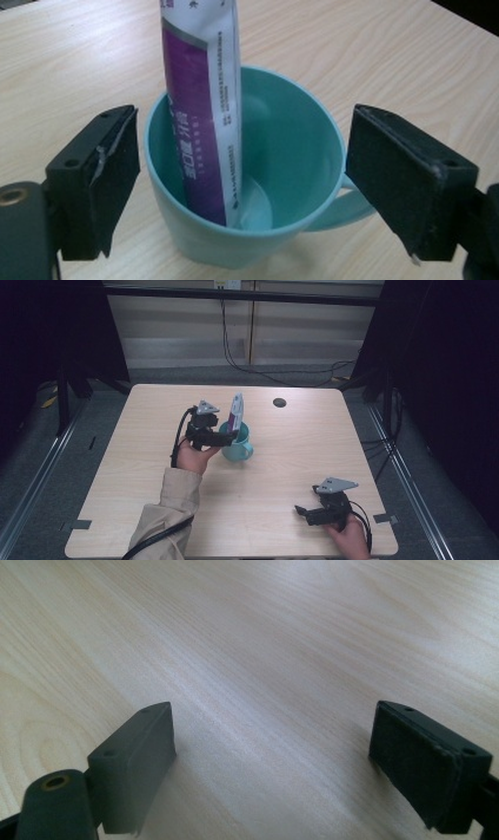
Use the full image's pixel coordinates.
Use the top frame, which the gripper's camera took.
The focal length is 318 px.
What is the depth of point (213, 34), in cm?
12.8
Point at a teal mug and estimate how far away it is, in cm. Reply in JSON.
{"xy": [253, 221], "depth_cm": 20.8}
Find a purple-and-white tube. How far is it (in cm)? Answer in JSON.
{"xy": [200, 76], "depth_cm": 13.4}
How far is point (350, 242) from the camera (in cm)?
21.3
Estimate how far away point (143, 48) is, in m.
0.31
